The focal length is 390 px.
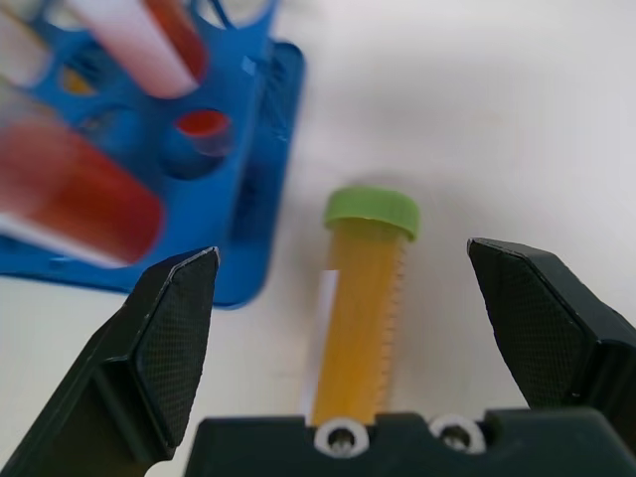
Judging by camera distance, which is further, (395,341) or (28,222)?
(395,341)

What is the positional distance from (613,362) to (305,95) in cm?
16.6

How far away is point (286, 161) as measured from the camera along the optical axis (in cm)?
18.2

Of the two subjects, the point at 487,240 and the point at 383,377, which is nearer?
the point at 487,240

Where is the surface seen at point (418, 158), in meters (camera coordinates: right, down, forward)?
(0.045, -0.035, 0.174)

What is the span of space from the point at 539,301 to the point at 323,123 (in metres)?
0.136

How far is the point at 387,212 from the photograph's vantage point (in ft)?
0.457

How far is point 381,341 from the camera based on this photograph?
133 mm

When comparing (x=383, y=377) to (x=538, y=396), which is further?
(x=383, y=377)

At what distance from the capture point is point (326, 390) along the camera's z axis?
0.432ft

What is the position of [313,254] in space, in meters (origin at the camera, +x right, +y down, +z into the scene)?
(-0.001, 0.007, 0.168)

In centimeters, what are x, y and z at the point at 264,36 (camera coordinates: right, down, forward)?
(-2.0, -7.7, 15.0)

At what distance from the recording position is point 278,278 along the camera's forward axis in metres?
0.167

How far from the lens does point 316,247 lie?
0.169 meters

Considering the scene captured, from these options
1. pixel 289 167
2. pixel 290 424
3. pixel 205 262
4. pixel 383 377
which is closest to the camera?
pixel 290 424

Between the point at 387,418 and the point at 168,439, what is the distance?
39 millimetres

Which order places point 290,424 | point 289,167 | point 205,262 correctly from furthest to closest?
point 289,167 → point 205,262 → point 290,424

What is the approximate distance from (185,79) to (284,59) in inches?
2.54

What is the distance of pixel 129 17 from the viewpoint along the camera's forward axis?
11.4cm

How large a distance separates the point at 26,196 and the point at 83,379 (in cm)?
5.8

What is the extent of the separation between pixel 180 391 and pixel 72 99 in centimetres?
13.8

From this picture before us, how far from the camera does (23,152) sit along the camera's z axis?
89mm

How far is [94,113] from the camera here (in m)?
0.153
